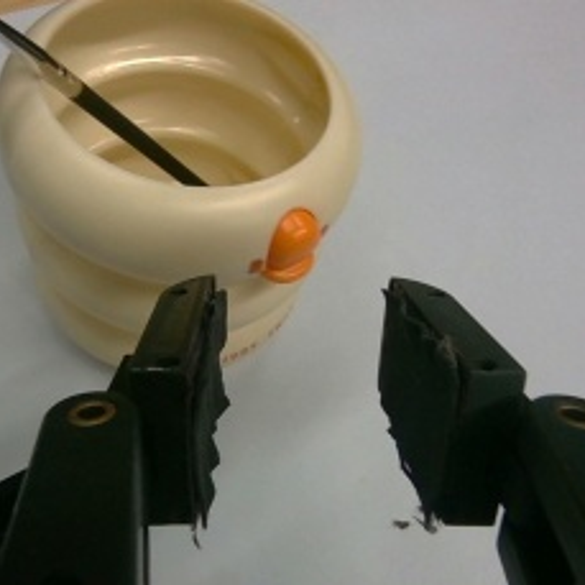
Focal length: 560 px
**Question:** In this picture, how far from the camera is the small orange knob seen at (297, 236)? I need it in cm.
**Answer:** 13.9 cm

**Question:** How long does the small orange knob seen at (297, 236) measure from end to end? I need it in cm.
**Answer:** 2.0 cm

